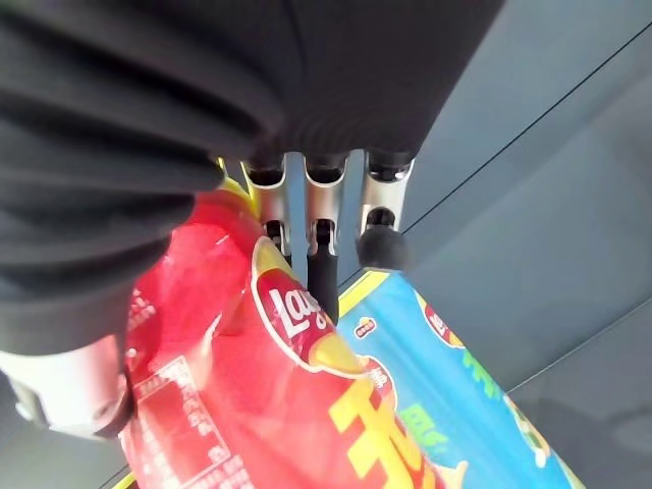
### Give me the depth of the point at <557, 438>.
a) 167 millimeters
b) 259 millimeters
b

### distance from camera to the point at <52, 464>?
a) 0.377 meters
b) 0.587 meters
b

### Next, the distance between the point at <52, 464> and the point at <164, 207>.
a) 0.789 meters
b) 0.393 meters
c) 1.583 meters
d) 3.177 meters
a

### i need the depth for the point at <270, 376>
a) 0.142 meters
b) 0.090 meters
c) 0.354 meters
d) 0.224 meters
b

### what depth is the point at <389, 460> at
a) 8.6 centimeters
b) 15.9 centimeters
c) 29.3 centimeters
a

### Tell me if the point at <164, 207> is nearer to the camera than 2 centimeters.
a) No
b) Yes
a

